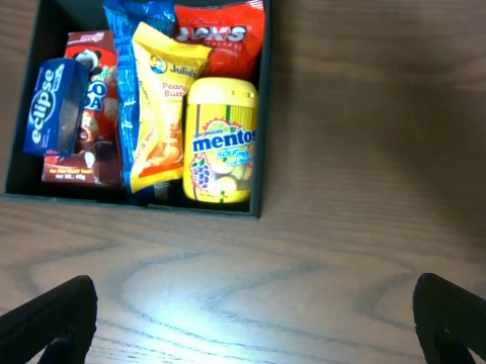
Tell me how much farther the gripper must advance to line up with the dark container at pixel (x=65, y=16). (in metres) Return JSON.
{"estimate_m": 0.263}

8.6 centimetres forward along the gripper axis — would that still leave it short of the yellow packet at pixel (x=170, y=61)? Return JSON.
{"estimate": true}

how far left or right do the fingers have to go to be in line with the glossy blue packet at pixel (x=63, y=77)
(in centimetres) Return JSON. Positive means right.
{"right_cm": -14.8}

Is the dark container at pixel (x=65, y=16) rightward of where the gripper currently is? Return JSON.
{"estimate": false}

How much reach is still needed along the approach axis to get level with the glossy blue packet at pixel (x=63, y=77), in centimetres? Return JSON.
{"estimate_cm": 19.4}

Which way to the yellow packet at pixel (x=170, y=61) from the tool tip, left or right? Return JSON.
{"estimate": "left"}

